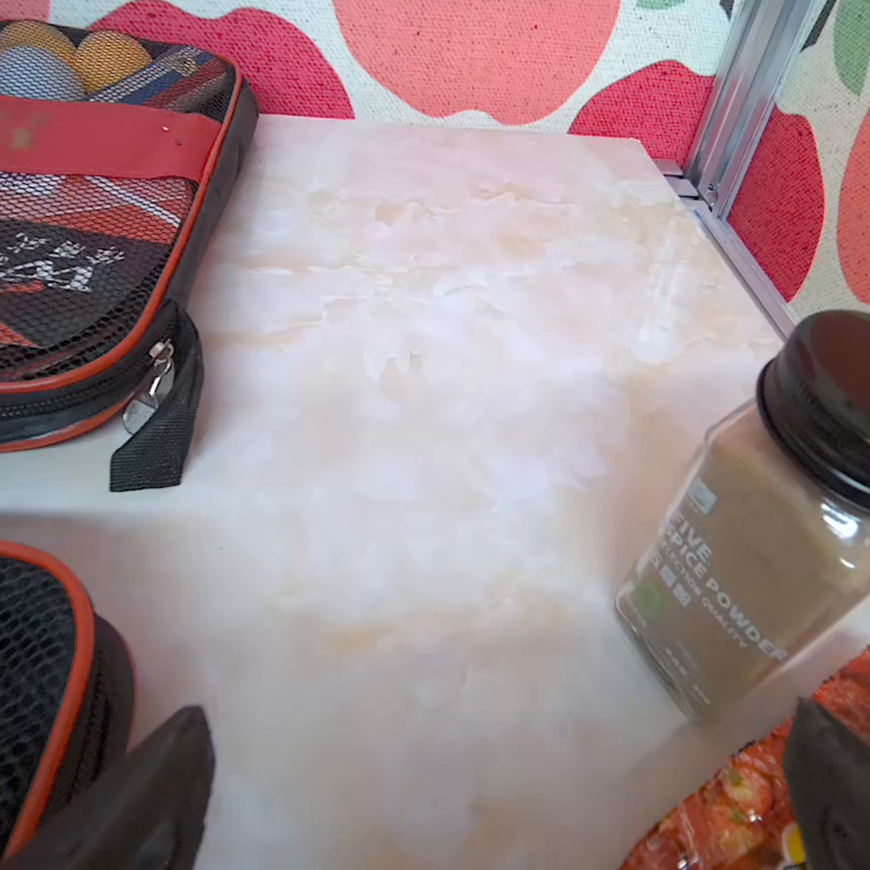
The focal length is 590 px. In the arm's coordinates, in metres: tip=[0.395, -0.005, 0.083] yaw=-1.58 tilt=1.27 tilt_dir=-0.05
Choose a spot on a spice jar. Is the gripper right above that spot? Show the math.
Spice jar: at (803, 516)
Going straight down, the gripper lands at: (451, 852)
Offset right in the image ≈ 0.059 m
Offset up in the image ≈ 0.038 m
Image right, in the arm's axes = (cos(yaw), sin(yaw)) = (cos(-1.58), sin(-1.58)) = (-0.009, -1.000)
Image up, in the arm's axes = (-sin(yaw), cos(yaw)) = (1.000, -0.009)
Move = offset right × image right + offset up × image up = 0.059 × (-0.009, -1.000) + 0.038 × (1.000, -0.009) = (0.037, -0.059) m
Goal = tip + move = (0.395, -0.005) + (0.037, -0.059) = (0.432, -0.064) m
Distance to move = √(0.037² + (-0.059)²) = 0.070 m
Lined up (within 0.02 m)? 0.070 ≥ 0.02, so no
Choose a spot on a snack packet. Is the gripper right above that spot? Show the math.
Snack packet: at (740, 853)
Going straight down, the gripper lands at: (451, 852)
Offset right in the image ≈ 0.066 m
Offset up in the image ≈ 0.000 m
Image right, in the arm's axes = (cos(yaw), sin(yaw)) = (cos(-1.58), sin(-1.58)) = (-0.009, -1.000)
Image up, in the arm's axes = (-sin(yaw), cos(yaw)) = (1.000, -0.009)
Move = offset right × image right + offset up × image up = 0.066 × (-0.009, -1.000) + 0.000 × (1.000, -0.009) = (-0.001, -0.066) m
Goal = tip + move = (0.395, -0.005) + (-0.001, -0.066) = (0.394, -0.071) m
Distance to move = √((-0.001)² + (-0.066)²) = 0.066 m
Lined up (within 0.02 m)? 0.066 ≥ 0.02, so no
